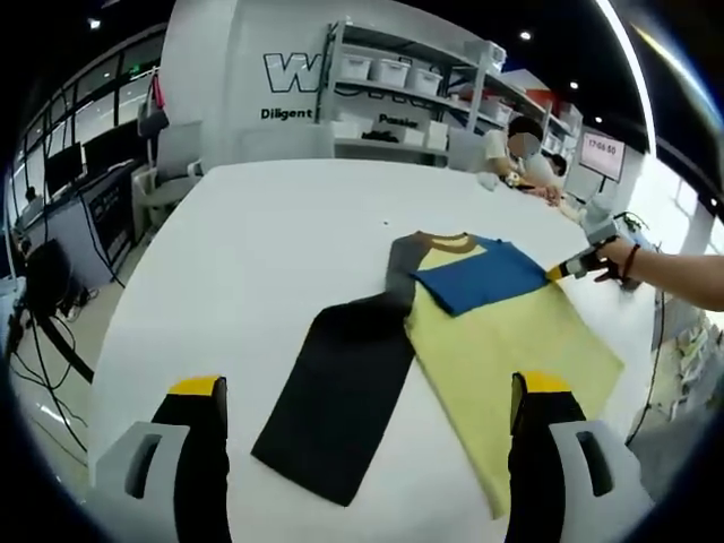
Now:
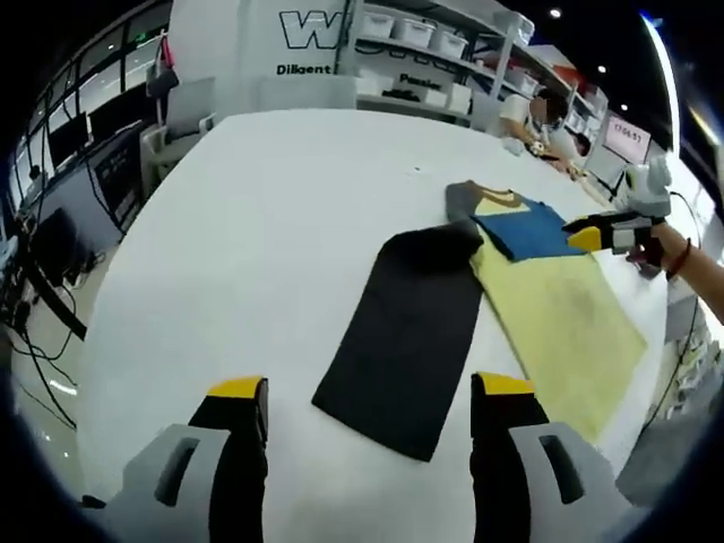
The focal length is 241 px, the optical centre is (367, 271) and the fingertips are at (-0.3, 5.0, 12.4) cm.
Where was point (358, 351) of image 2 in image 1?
[292, 409]
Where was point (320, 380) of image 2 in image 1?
[259, 433]
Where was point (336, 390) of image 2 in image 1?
[273, 444]
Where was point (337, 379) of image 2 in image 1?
[274, 434]
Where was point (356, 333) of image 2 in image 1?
[291, 393]
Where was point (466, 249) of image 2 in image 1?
[394, 317]
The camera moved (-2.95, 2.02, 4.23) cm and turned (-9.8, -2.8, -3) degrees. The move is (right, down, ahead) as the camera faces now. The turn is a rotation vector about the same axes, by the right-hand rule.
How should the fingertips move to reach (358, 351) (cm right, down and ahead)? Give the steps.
Same point in image 1: (292, 409)
Lens distortion: too large to triangulate
Depth: about 16.8 cm
Right of the camera: about -0.7 cm
Down from the camera: about 5.8 cm
From the fingertips = (right, down, depth) - fingertips = (-0.7, 5.8, 16.8) - (-0.3, 5.0, 12.4) = (-0.4, 0.8, 4.4) cm
If I closed now, would that point be between the fingertips? no
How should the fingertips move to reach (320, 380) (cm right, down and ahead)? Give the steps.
Same point in image 1: (259, 433)
Lens distortion: too large to triangulate
Depth: about 14.9 cm
Right of the camera: about -3.1 cm
Down from the camera: about 7.4 cm
From the fingertips = (right, down, depth) - fingertips = (-3.1, 7.4, 14.9) - (-0.3, 5.0, 12.4) = (-2.8, 2.4, 2.5) cm
If I closed now, would that point be between the fingertips? no
